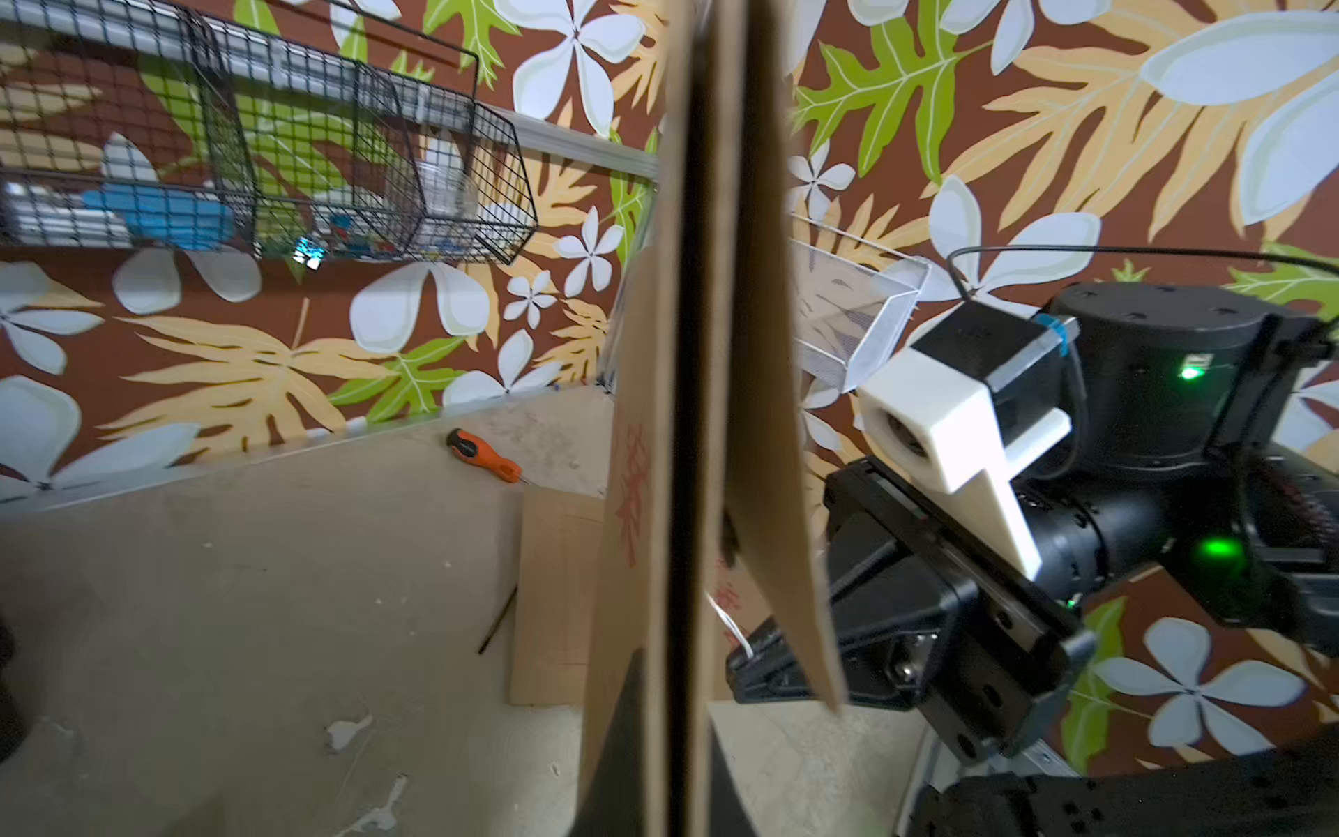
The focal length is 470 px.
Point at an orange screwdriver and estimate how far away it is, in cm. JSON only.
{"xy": [467, 446], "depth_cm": 62.9}
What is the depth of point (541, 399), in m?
0.820
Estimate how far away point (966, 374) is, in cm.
13.0
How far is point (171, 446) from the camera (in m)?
0.509
